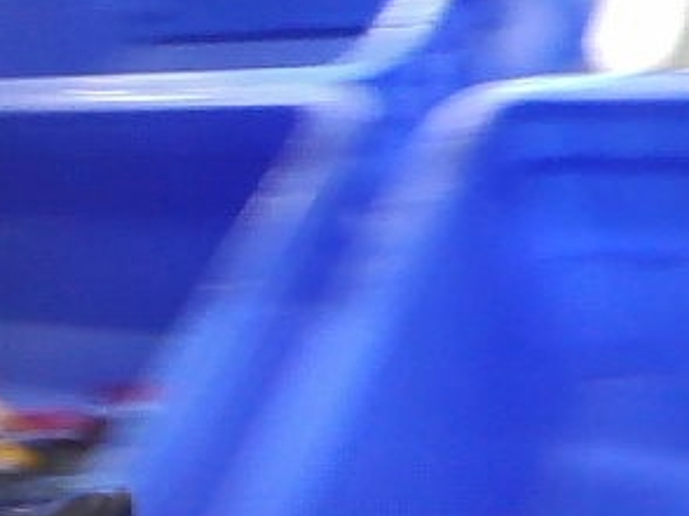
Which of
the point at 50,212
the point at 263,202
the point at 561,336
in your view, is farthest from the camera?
the point at 50,212

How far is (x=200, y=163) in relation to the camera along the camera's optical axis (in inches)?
21.55

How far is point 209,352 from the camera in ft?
1.260

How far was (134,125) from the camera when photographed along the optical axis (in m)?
0.547

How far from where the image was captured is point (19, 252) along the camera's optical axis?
0.660 meters

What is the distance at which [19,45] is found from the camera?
866 millimetres

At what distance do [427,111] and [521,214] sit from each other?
90mm

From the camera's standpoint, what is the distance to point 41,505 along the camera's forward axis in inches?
22.08

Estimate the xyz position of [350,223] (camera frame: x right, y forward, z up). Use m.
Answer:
(0.002, 0.458, 0.013)

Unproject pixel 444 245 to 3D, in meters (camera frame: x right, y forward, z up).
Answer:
(0.035, 0.402, 0.005)

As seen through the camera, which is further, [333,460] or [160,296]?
[160,296]

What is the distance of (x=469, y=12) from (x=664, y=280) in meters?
0.171

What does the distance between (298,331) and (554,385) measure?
129 millimetres

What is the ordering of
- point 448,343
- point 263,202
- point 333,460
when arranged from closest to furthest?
1. point 333,460
2. point 448,343
3. point 263,202

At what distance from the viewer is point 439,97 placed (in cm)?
53.3

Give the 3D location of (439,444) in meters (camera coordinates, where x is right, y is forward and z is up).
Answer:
(0.033, 0.394, -0.064)

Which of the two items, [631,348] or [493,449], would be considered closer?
[493,449]

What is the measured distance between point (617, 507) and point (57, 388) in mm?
332

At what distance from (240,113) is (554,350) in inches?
6.77

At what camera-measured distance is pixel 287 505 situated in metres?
0.324

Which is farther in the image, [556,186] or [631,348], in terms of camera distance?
[631,348]

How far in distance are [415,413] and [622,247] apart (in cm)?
13.8

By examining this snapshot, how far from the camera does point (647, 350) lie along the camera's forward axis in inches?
19.90
